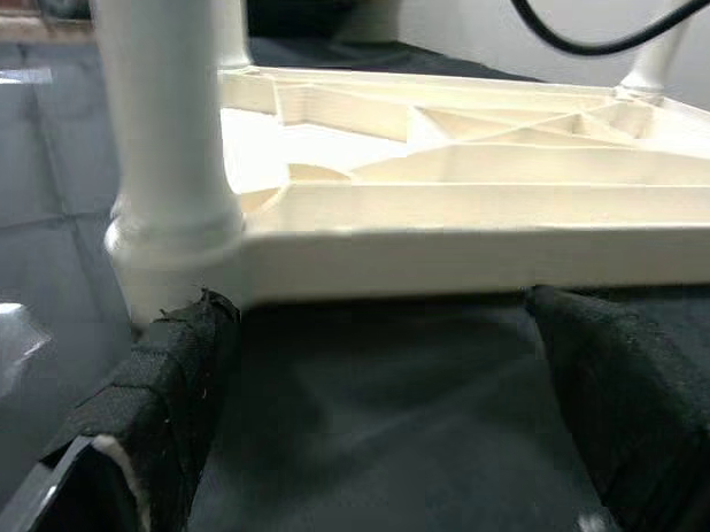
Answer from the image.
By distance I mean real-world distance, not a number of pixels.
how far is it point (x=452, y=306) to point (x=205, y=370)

12.2 cm

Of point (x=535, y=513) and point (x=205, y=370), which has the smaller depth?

point (x=205, y=370)

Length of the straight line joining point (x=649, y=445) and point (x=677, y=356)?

1.3 cm

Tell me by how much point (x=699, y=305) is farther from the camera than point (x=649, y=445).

11.2 cm

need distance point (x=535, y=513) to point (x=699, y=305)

11.8 cm

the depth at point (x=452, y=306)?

18.2 cm

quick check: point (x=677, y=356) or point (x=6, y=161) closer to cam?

point (x=677, y=356)

